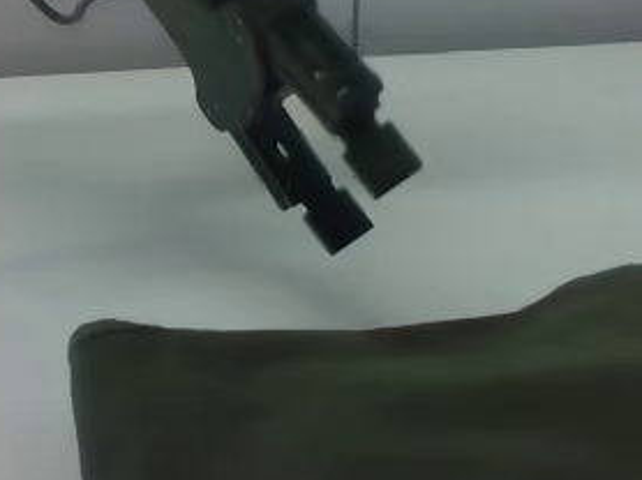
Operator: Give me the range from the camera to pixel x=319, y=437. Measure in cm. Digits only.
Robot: 44.5
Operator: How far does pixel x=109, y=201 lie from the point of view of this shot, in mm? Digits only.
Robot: 638
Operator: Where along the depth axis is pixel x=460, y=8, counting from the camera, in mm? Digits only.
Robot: 875
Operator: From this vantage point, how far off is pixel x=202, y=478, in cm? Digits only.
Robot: 42.3
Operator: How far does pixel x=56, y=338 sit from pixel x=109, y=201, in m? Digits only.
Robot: 0.126
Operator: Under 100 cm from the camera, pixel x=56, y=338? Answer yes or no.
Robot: Yes
